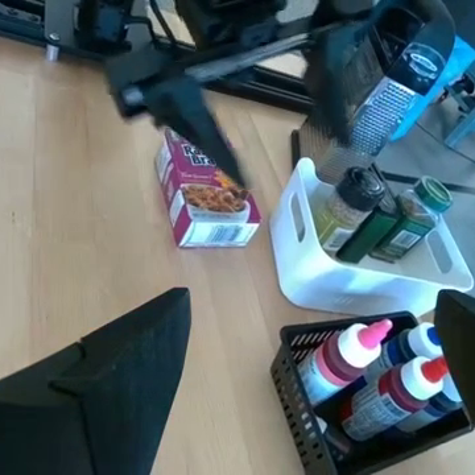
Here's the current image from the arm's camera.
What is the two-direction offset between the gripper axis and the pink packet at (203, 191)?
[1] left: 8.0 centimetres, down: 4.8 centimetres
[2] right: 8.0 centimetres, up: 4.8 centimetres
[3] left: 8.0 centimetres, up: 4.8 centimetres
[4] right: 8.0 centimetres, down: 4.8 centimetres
[1]
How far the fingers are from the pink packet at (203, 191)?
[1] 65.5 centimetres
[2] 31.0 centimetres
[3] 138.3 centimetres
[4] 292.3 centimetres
[2]
